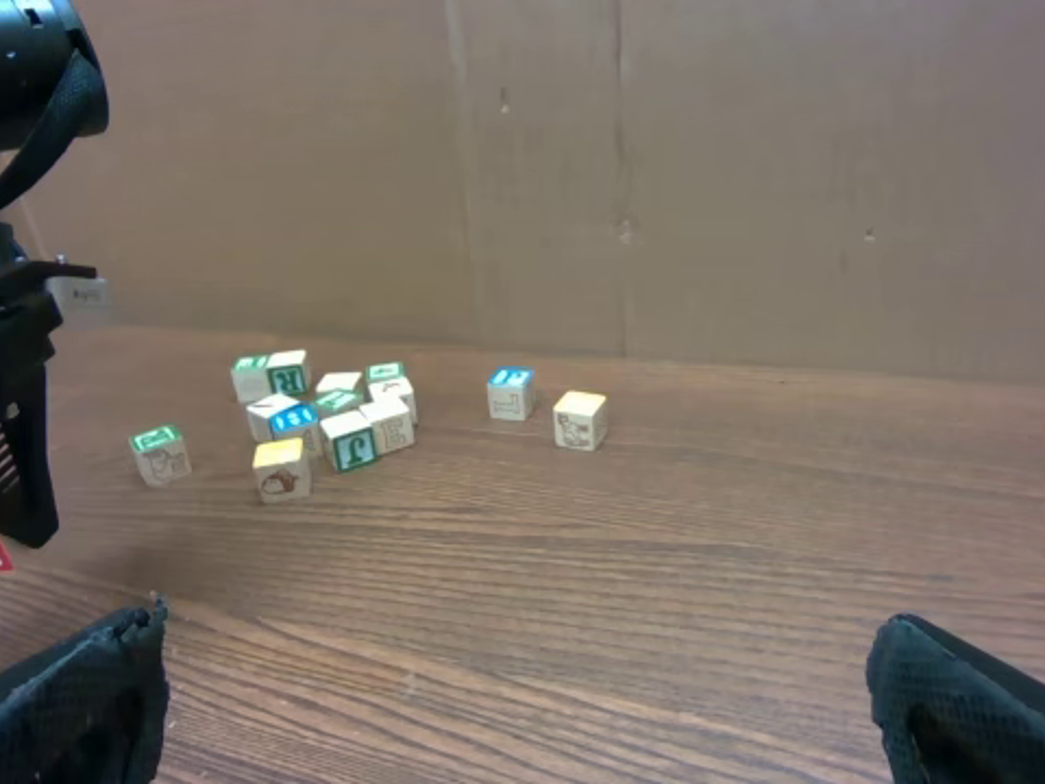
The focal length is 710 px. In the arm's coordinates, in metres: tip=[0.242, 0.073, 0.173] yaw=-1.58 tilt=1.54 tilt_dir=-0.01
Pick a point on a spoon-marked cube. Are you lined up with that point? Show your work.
Spoon-marked cube: pixel (281, 456)
Spot straight below the gripper: below the image
Offset right in the image ≈ -0.179 m
Offset up in the image ≈ 0.328 m
Image right, in the arm's axes = (cos(yaw), sin(yaw)) = (cos(-1.58), sin(-1.58)) = (-0.009, -1.000)
Image up, in the arm's axes = (-sin(yaw), cos(yaw)) = (1.000, -0.009)
Move = offset right × image right + offset up × image up = -0.179 × (-0.009, -1.000) + 0.328 × (1.000, -0.009) = (0.330, 0.176) m
Target = tip + move = (0.242, 0.073) + (0.330, 0.176) = (0.572, 0.249) m
Distance to move = √(0.330² + 0.176²) = 0.374 m
Lined up (within 0.02 m)? 0.374 ≥ 0.02, so no
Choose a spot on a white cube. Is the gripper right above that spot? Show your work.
White cube: pixel (580, 410)
Spot straight below the gripper: below the image
Offset right in the image ≈ 0.020 m
Offset up in the image ≈ 0.366 m
Image right, in the arm's axes = (cos(yaw), sin(yaw)) = (cos(-1.58), sin(-1.58)) = (-0.009, -1.000)
Image up, in the arm's axes = (-sin(yaw), cos(yaw)) = (1.000, -0.009)
Move = offset right × image right + offset up × image up = 0.020 × (-0.009, -1.000) + 0.366 × (1.000, -0.009) = (0.366, -0.023) m
Target = tip + move = (0.242, 0.073) + (0.366, -0.023) = (0.608, 0.050) m
Distance to move = √(0.366² + (-0.023)²) = 0.367 m
Lined up (within 0.02 m)? 0.367 ≥ 0.02, so no
